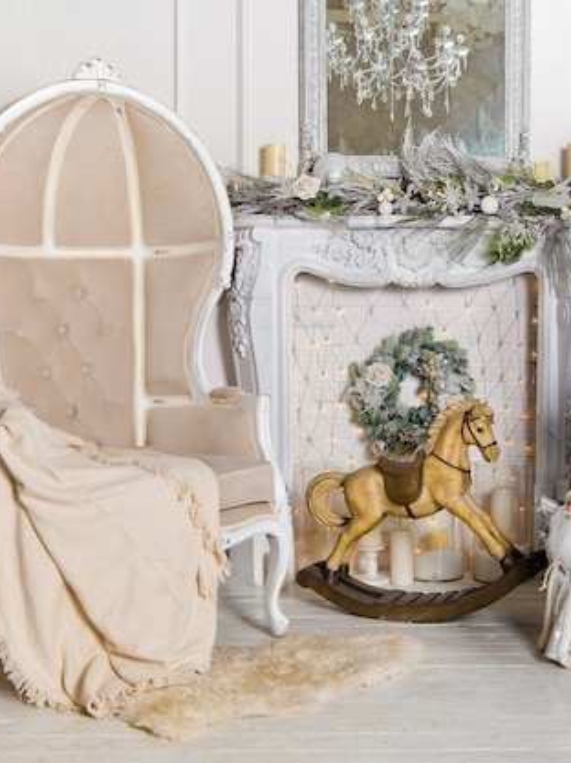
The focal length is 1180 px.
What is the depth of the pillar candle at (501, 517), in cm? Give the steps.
Endpoints: (512, 488), (512, 541)
True size ≈ 18.6 cm
Size in pixels = 541 - 488 = 53 px
Distance = focal length · true size / size in pixels = 1180 · 18.6 / 53 = 414.1 cm
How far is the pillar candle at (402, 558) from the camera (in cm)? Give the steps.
Endpoints: (400, 529), (402, 587)
True size ≈ 19.9 cm
Size in pixels = √((402 - 400)² + (587 - 529)²) = 58 px
Distance = focal length · true size / size in pixels = 1180 · 19.9 / 58 = 404.9 cm
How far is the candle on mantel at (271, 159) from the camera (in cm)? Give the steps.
Endpoints: (273, 142), (273, 177)
True size ≈ 12.4 cm
Size in pixels = 177 - 142 = 35 px
Distance = focal length · true size / size in pixels = 1180 · 12.4 / 35 = 418.1 cm
